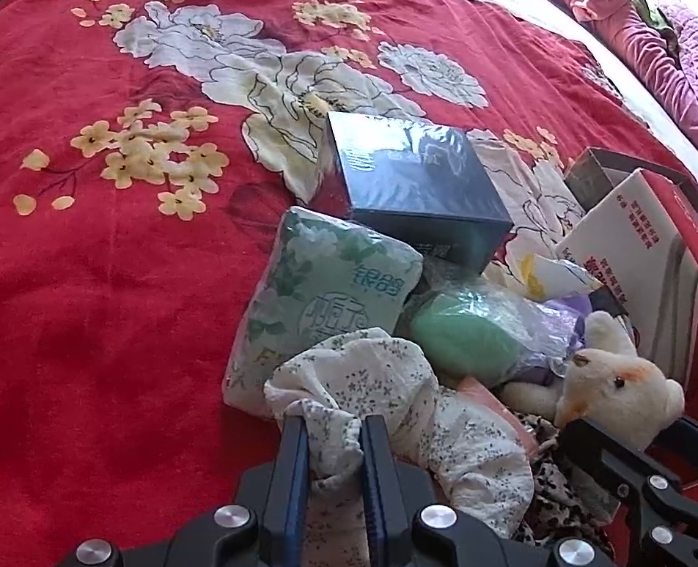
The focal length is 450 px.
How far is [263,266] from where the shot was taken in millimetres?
213

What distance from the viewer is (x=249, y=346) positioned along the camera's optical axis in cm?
15.7

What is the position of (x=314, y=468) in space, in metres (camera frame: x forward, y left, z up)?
(0.111, 0.009, -0.048)

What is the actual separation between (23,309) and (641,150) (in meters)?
0.612

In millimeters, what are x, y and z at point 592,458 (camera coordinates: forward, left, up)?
(144, -93, -65)

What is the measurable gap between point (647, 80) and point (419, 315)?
96.5cm

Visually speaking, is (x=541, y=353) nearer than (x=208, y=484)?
No

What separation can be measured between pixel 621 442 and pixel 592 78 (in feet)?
2.132

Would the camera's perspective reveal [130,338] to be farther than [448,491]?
Yes

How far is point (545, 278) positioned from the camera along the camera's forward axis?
21.5cm

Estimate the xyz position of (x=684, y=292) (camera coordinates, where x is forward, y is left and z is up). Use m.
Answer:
(0.195, -0.182, -0.001)

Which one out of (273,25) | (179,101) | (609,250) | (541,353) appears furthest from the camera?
(273,25)

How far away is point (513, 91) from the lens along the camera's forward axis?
42.3 cm

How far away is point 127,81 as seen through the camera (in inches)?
10.18

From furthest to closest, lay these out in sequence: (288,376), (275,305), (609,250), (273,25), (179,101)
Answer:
(273,25)
(179,101)
(609,250)
(275,305)
(288,376)

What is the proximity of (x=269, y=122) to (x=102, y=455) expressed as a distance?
21.8 cm

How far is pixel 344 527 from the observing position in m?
0.107

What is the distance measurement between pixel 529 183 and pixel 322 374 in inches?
10.09

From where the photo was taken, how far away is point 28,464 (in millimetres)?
124

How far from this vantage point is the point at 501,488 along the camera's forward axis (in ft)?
0.431

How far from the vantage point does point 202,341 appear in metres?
0.178

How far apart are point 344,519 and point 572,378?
4.47 inches

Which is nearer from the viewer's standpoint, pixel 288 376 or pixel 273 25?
pixel 288 376
